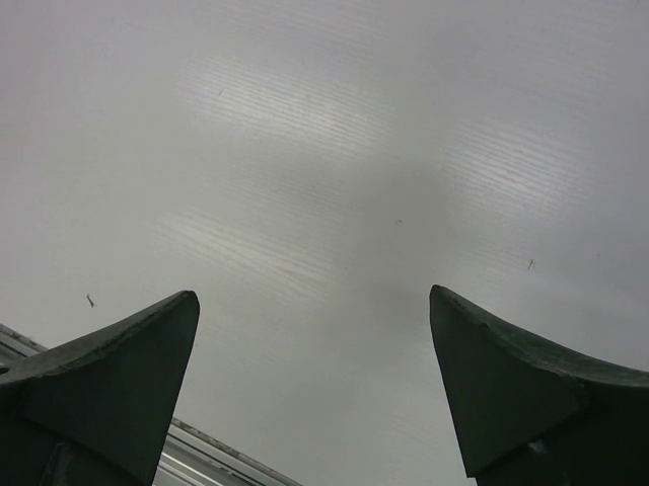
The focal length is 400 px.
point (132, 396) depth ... 9.9 cm
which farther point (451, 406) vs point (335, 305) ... point (335, 305)
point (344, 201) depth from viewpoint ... 28.7 cm
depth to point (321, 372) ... 31.1 cm
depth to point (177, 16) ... 30.0 cm
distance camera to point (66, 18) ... 32.7 cm
